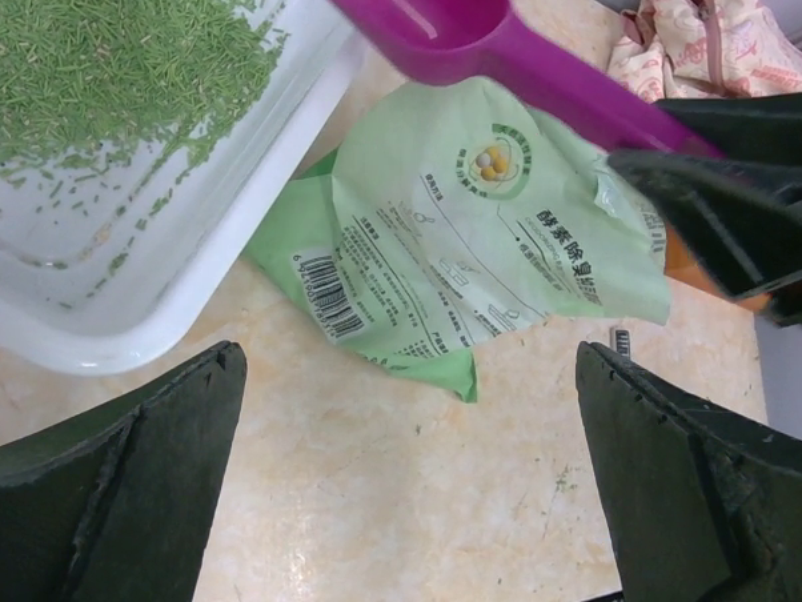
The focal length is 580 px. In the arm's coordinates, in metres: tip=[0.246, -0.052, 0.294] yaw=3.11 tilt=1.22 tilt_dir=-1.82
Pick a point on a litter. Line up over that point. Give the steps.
Litter: pixel (36, 55)
Where the gripper would land: (187, 413)
Gap right in the picture ≈ -0.122 m
Gap up in the picture ≈ 0.217 m
Picture right, in the arm's axes = (cos(yaw), sin(yaw)) = (cos(3.11), sin(3.11)) = (-1.000, 0.032)
Picture up, in the arm's axes = (-sin(yaw), cos(yaw)) = (-0.032, -1.000)
Move = gap right × picture right + gap up × picture up = -0.122 × (-1.000, 0.032) + 0.217 × (-0.032, -1.000) = (0.115, -0.221) m
Goal = tip + move = (0.246, -0.052) + (0.115, -0.221) = (0.361, -0.273) m
Length of the move = √(0.115² + (-0.221)²) = 0.249 m
Lined up already (within 0.02 m)? 0.249 ≥ 0.02, so no
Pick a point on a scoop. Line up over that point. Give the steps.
Scoop: pixel (461, 24)
Where the gripper would land: (187, 413)
Gap right in the picture ≈ 0.056 m
Gap up in the picture ≈ 0.165 m
Picture right, in the arm's axes = (cos(yaw), sin(yaw)) = (cos(3.11), sin(3.11)) = (-1.000, 0.032)
Picture up, in the arm's axes = (-sin(yaw), cos(yaw)) = (-0.032, -1.000)
Move = gap right × picture right + gap up × picture up = 0.056 × (-1.000, 0.032) + 0.165 × (-0.032, -1.000) = (-0.061, -0.163) m
Goal = tip + move = (0.246, -0.052) + (-0.061, -0.163) = (0.185, -0.215) m
Length of the move = √((-0.061)² + (-0.163)²) = 0.174 m
Lined up already (within 0.02 m)? 0.174 ≥ 0.02, so no
